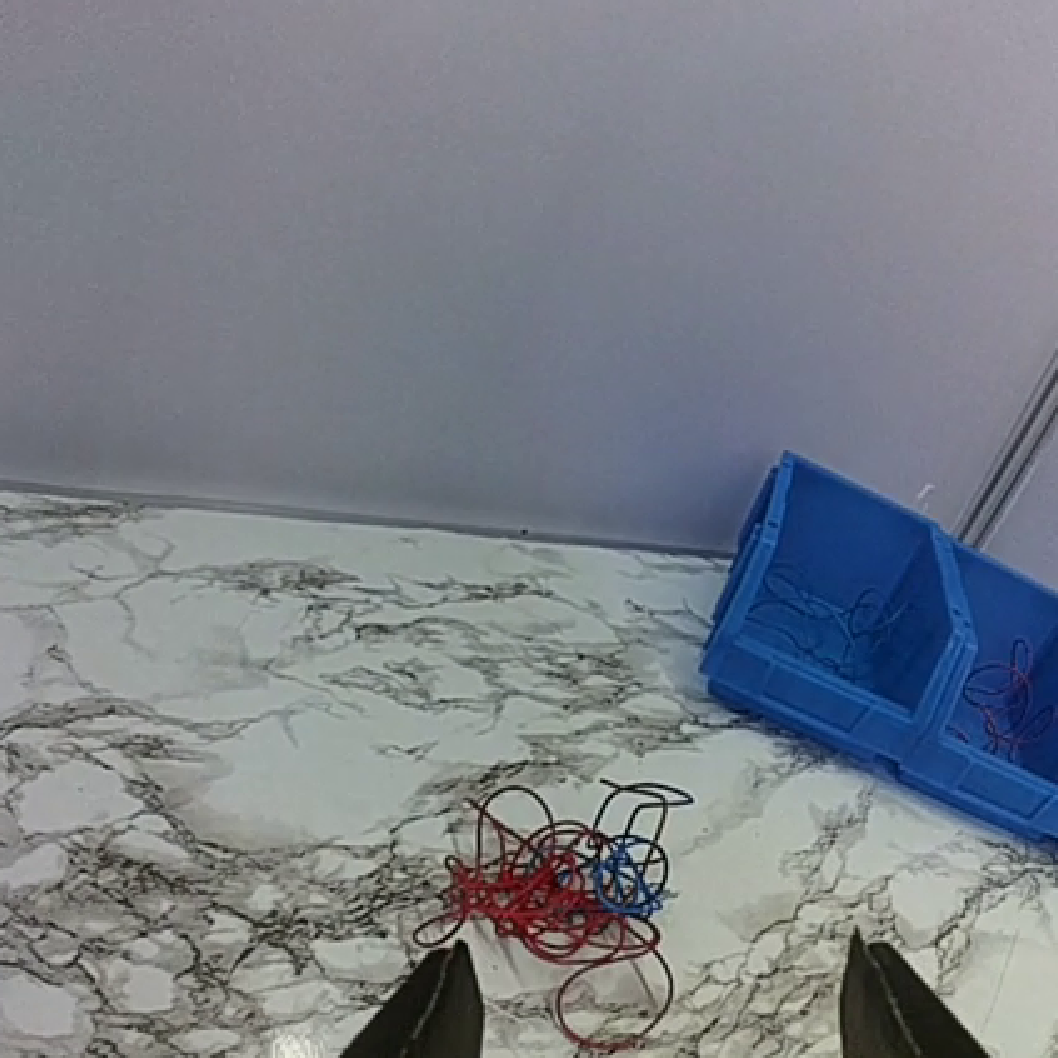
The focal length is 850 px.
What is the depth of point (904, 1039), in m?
0.068
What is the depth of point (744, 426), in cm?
72.0
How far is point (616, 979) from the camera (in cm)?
34.8
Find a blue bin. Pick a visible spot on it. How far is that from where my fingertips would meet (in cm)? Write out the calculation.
Where the fingertips would meet: at (661, 988), depth ≈ 9.3 cm
Blue bin: at (841, 639), depth ≈ 68.6 cm
Forward = object depth - fingertip depth = 68.6 - 9.3 = 59.3 cm
Right of the fingertips ≈ 15.5 cm
Down from the fingertips ≈ 2.1 cm
Straight-line distance = √(forward² + right² + down²) = √(59.3² + 15.5² + 2.1²) = 61.3 cm
